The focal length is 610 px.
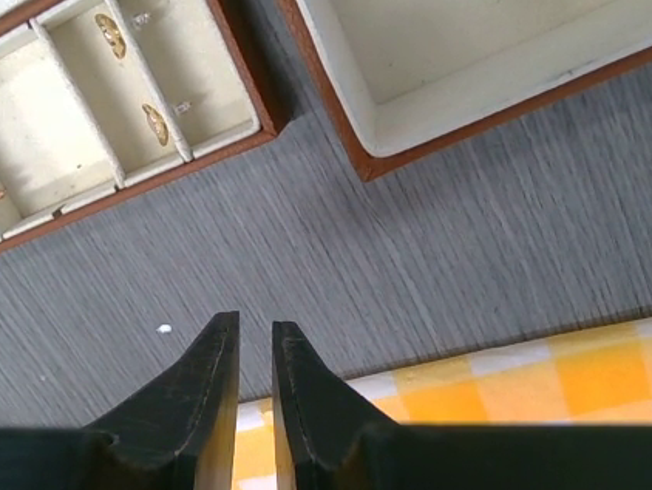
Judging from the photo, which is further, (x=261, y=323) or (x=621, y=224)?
(x=261, y=323)

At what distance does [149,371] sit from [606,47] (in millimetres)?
189

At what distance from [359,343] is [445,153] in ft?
0.243

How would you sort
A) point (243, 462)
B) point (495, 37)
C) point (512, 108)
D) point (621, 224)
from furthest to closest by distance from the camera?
point (243, 462)
point (621, 224)
point (495, 37)
point (512, 108)

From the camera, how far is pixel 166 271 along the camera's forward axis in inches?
8.54

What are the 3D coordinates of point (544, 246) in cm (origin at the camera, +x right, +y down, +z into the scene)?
(6.9, 0.1, 20.0)

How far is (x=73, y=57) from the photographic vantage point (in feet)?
0.596

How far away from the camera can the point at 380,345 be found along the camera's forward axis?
220mm

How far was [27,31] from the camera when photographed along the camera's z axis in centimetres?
16.9

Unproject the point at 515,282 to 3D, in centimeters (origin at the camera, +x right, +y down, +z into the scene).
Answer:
(6.2, 1.2, 20.5)

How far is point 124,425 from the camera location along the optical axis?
77 mm

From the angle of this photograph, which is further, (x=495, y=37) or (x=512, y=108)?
(x=495, y=37)

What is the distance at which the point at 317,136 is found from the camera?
7.60 inches

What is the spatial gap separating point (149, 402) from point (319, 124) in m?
0.123

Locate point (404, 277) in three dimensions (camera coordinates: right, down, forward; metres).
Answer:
(0.026, 0.011, 0.209)

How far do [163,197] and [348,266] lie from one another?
0.068 m

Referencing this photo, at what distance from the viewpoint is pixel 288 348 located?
0.118 metres

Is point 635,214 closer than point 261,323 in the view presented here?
Yes

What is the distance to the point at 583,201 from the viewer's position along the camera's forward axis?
0.634 feet

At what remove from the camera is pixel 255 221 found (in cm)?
20.6

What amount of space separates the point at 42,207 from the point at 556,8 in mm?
175

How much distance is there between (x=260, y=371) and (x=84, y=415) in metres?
0.083

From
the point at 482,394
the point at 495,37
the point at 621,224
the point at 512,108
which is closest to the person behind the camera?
the point at 512,108
